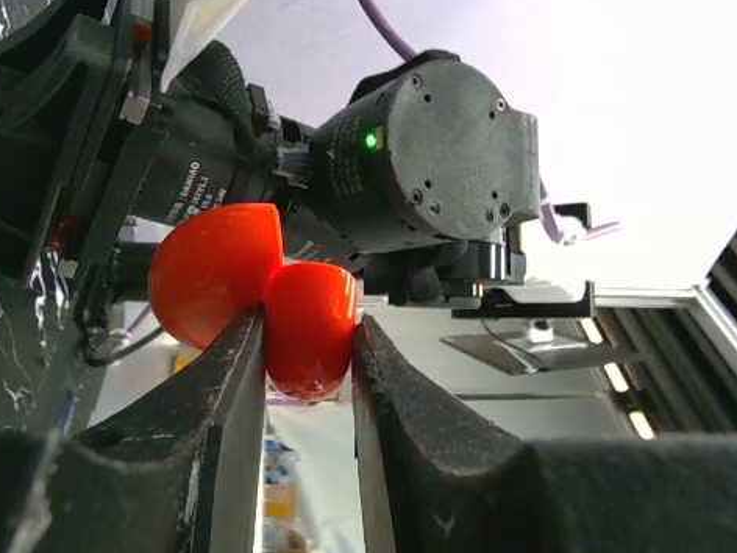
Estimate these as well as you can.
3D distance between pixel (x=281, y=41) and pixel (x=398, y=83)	616 mm.
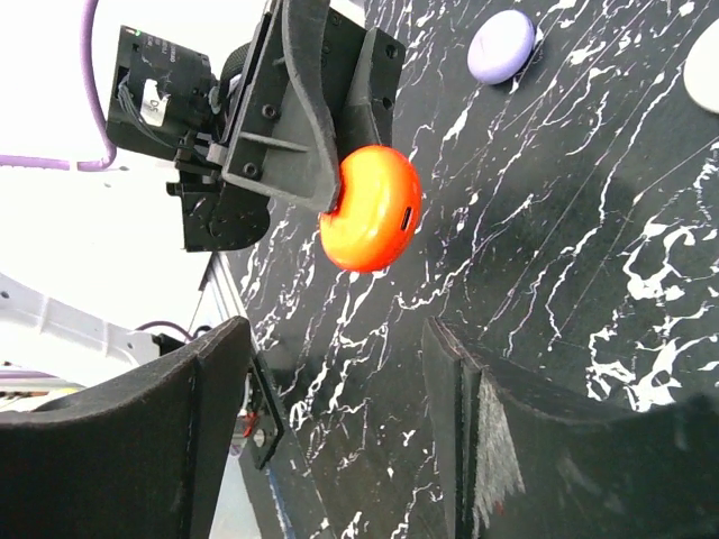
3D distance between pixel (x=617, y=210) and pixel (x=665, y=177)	27 mm.
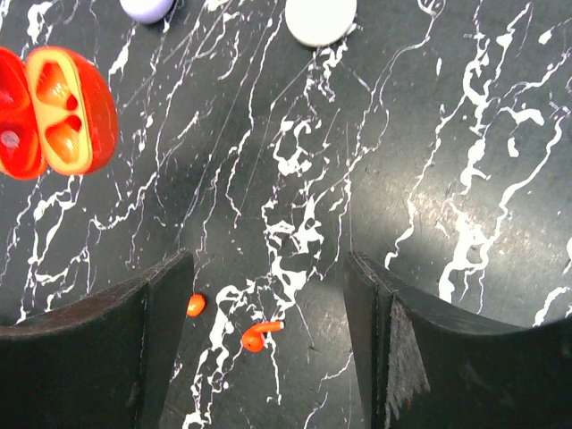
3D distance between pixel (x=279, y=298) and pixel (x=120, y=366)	179 mm.
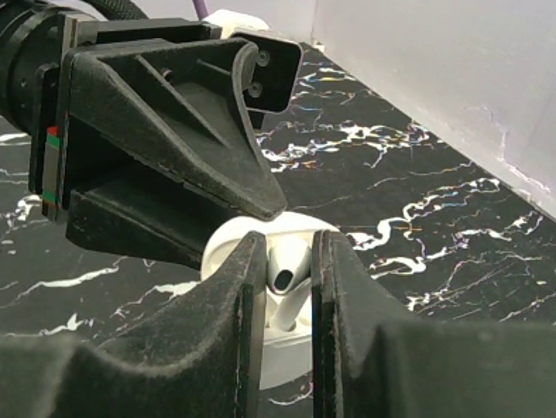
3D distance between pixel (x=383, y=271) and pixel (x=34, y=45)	297 mm.
